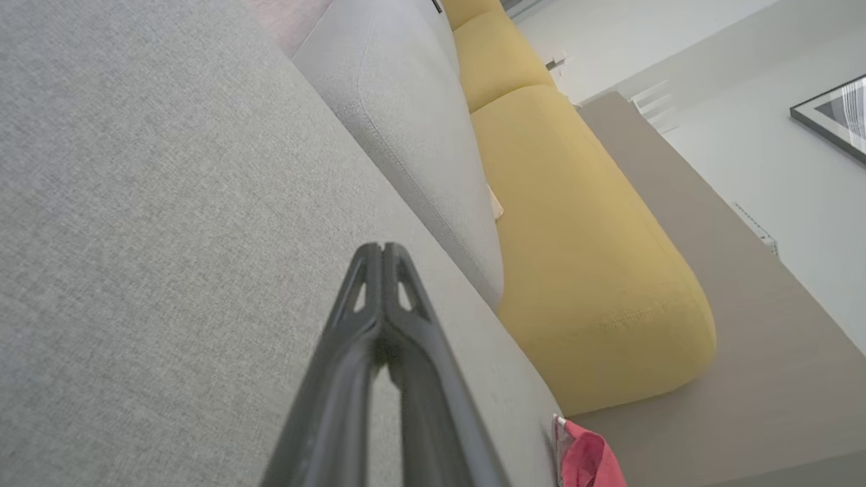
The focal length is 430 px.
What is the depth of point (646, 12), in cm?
212.9
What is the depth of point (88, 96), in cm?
18.0
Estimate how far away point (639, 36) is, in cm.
199.9
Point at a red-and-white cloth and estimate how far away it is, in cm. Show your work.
Location: (589, 472)
Opposite edges: (558, 467), (617, 461)
Size in the image = sqrt((617 - 558)^2 + (467 - 461)^2) = 59 px
True size ≈ 6.7 cm
Distance = focal length * true size / size in the image = 430 * 6.7 / 59 = 48.8 cm
